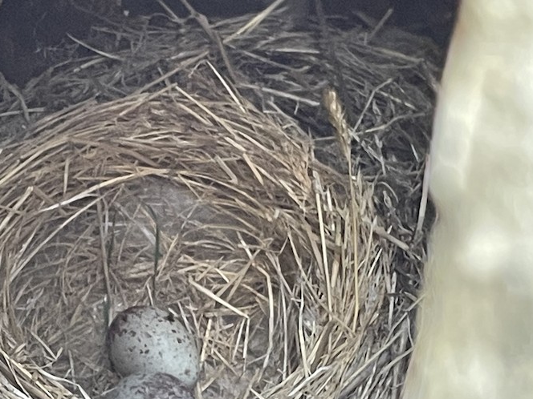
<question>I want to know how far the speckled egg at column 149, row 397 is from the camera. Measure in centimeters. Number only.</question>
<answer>27.6</answer>
